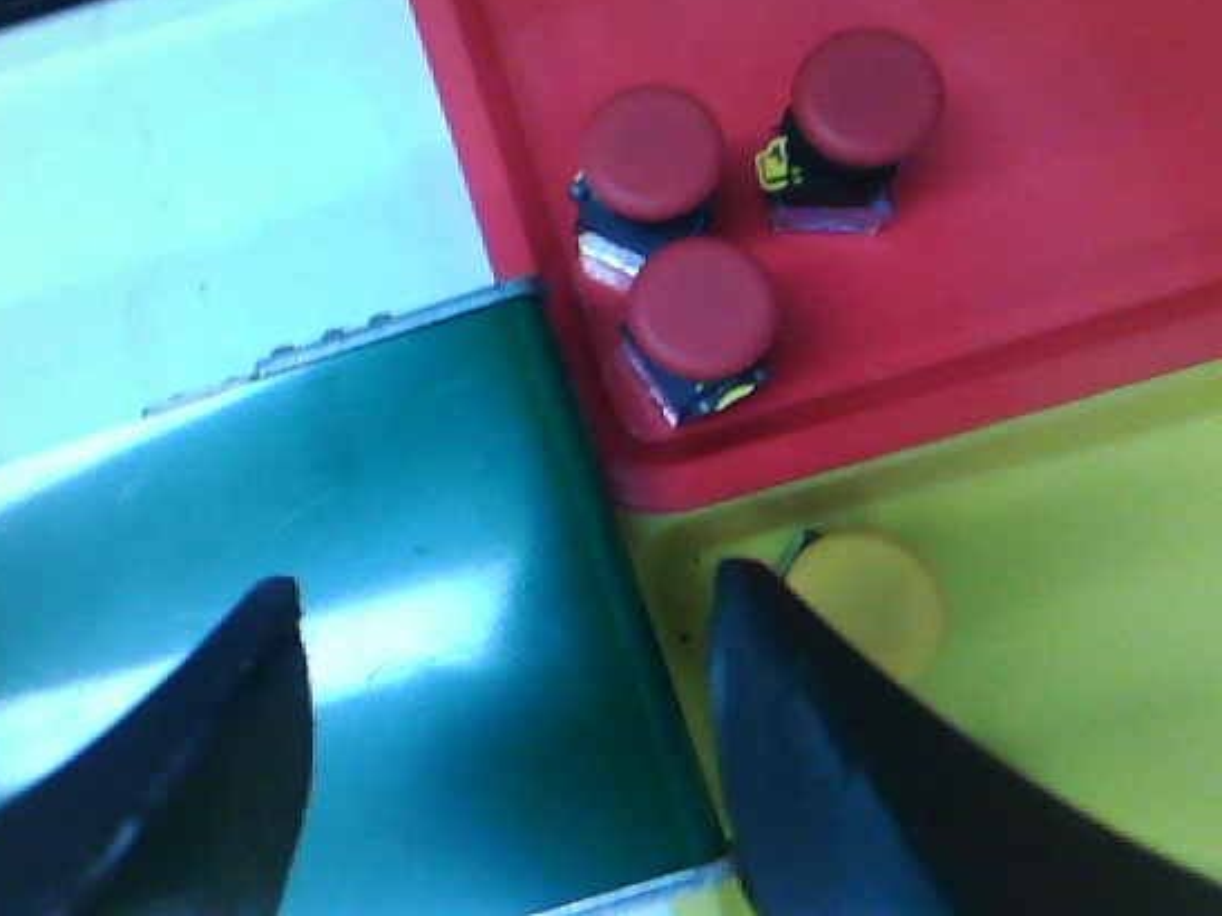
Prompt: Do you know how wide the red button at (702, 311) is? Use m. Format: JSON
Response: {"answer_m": 0.037}

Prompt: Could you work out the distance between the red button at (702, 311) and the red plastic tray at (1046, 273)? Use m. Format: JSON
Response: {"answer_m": 0.140}

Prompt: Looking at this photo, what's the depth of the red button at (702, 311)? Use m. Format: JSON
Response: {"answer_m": 0.277}

